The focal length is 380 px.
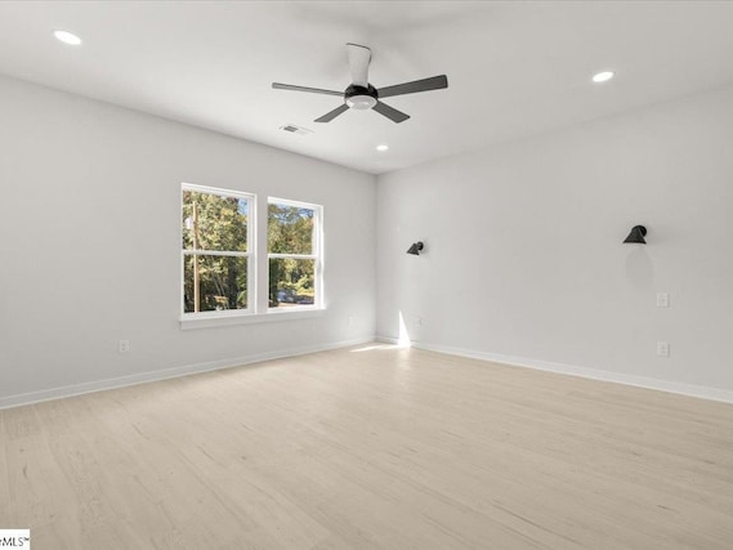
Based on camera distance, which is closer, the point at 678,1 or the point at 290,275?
the point at 678,1

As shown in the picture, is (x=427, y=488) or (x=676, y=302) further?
(x=676, y=302)

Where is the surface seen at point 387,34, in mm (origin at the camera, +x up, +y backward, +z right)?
(1680, -2661, 147)

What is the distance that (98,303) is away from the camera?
3.83m

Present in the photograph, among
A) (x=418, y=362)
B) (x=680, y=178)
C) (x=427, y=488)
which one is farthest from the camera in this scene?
(x=418, y=362)

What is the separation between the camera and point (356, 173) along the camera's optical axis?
6263 mm

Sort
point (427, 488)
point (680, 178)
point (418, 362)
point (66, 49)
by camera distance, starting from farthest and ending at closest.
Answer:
point (418, 362), point (680, 178), point (66, 49), point (427, 488)

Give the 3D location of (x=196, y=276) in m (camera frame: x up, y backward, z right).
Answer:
(-0.02, -4.62, -2.02)

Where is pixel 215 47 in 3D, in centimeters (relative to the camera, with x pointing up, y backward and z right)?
(168, -286, -111)

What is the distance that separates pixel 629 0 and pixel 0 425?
5257mm

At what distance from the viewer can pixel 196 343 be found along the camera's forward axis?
4525mm

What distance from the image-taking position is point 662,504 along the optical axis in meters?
1.85

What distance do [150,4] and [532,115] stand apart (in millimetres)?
3489

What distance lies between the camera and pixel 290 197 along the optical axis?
5.41 m

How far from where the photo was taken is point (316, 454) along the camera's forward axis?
2459mm

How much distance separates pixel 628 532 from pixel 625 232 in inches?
125

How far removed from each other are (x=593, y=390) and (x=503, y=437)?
5.33 ft

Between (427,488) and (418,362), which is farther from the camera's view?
(418,362)

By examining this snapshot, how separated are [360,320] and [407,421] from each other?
3417 millimetres

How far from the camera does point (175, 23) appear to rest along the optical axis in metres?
2.62

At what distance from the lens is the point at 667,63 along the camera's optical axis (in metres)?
2.97

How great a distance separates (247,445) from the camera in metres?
2.60

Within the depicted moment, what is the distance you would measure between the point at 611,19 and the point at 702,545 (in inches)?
117
